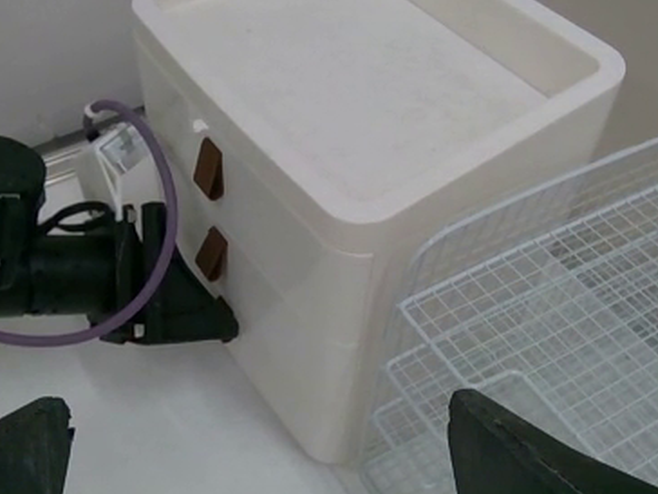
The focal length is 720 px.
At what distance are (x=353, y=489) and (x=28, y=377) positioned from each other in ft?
0.920

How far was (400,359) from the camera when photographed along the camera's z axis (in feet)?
1.387

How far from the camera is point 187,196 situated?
1.696ft

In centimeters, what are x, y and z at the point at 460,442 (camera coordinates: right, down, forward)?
(2.6, 3.9, 14.0)

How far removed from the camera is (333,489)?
51.7cm

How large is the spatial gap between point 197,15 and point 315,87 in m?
0.114

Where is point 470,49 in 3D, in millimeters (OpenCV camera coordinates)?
(91, -126, 481)

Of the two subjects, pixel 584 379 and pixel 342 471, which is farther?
pixel 584 379

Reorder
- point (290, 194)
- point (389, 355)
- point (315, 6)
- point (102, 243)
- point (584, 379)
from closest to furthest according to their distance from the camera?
point (290, 194)
point (389, 355)
point (102, 243)
point (315, 6)
point (584, 379)

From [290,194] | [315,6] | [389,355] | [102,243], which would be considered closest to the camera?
[290,194]

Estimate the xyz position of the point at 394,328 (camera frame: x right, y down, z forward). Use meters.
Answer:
(0.036, 0.046, 0.401)

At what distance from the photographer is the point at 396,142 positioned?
412 millimetres

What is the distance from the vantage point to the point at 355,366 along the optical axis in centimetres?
43.0

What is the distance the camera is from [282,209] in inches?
15.59

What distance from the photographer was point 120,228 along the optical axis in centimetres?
46.4

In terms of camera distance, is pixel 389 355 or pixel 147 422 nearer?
pixel 389 355

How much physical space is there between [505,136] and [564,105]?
0.125 feet

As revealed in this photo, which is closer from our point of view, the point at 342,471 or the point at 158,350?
the point at 342,471

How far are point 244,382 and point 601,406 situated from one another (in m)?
0.287

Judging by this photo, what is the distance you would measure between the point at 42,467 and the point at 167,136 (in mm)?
410

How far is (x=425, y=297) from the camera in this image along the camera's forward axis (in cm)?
39.0

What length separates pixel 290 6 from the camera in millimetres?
513

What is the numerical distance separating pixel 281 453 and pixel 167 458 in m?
0.087
